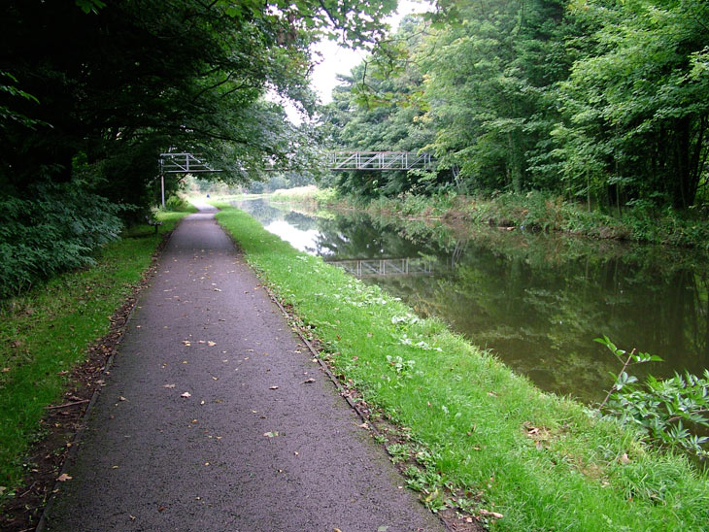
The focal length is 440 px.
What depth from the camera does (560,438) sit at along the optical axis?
400 centimetres

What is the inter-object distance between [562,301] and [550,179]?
1688 centimetres

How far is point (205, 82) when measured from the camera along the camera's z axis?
12.5 meters

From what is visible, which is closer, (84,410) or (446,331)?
(84,410)

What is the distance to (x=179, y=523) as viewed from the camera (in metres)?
2.70

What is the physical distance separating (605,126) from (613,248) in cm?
539

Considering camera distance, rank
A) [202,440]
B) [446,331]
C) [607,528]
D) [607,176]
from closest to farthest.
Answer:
[607,528] → [202,440] → [446,331] → [607,176]

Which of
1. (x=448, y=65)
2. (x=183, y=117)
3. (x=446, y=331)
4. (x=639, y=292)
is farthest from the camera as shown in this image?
(x=448, y=65)

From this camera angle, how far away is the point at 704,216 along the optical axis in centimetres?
1588

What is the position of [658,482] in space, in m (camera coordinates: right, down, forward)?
(2.30, 1.64, 3.33)

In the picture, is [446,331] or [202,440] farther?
[446,331]

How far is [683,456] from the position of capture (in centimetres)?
389

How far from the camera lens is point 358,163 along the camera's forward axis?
39.3 metres

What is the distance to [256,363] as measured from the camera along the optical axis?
16.9 feet

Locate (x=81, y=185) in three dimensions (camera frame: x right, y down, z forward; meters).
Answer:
(-7.01, -2.05, 11.31)

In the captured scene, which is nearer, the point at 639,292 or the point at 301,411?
the point at 301,411

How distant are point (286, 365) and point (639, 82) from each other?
1562 centimetres

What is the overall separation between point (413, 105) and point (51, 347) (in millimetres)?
5105

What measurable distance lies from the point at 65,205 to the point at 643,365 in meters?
11.3

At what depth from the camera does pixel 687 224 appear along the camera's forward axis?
619 inches

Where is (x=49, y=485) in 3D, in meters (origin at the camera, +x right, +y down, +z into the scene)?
(-2.09, 1.51, 3.03)

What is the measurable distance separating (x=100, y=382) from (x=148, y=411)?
0.92 metres

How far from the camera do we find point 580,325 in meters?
8.14
